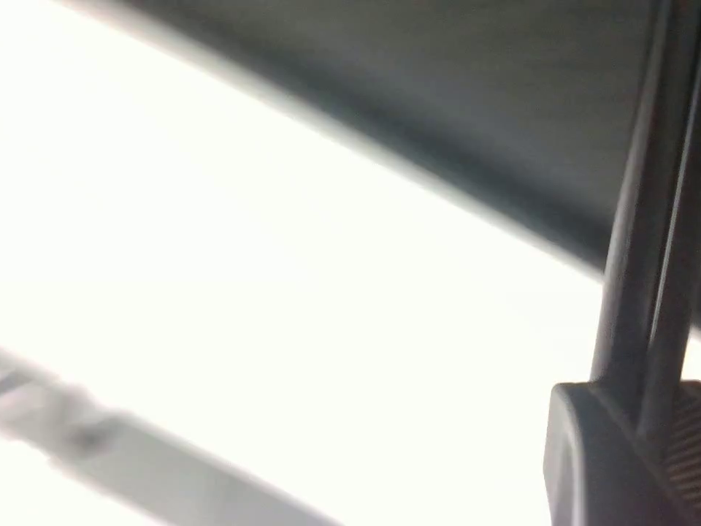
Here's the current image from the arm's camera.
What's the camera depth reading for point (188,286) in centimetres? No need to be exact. 27
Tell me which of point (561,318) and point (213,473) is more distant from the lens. point (213,473)
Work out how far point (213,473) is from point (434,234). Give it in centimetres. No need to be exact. 17
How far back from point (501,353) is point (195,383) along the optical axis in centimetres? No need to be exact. 6
